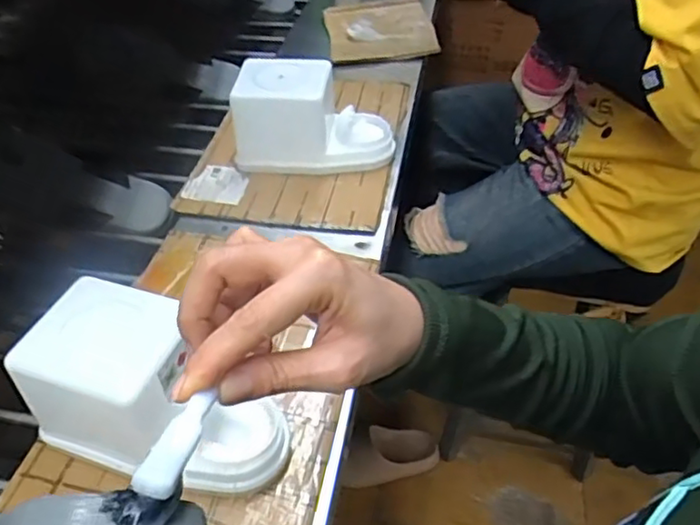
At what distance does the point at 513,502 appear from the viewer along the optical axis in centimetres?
128.1

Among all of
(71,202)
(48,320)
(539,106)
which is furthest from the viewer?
(539,106)

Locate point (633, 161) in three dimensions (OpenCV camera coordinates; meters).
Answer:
(0.348, -0.125, 0.798)

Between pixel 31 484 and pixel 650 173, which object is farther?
pixel 650 173

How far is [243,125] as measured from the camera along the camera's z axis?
2.425 feet

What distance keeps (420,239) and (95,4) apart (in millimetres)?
1383

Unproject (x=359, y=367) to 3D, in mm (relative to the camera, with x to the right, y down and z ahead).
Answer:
(4, 46, 279)

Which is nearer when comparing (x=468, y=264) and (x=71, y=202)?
(x=71, y=202)

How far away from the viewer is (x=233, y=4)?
1246 millimetres

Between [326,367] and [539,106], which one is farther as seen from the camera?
[539,106]

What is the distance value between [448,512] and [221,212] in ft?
2.793

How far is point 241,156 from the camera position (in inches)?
30.29

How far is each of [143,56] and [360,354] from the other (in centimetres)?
88.8

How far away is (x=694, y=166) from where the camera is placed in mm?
796

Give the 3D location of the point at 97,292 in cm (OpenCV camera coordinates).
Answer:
(-19.5, 2.3, 48.0)

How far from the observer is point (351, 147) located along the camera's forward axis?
2.530ft

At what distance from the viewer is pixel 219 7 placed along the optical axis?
1269mm

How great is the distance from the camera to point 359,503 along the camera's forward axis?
49.87 inches

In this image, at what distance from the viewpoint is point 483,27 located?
160.9 centimetres

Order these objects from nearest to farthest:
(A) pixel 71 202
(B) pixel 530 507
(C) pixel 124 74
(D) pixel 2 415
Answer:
1. (D) pixel 2 415
2. (A) pixel 71 202
3. (C) pixel 124 74
4. (B) pixel 530 507

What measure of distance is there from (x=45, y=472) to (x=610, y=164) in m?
0.717

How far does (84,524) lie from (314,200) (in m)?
0.576

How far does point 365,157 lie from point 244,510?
0.457m
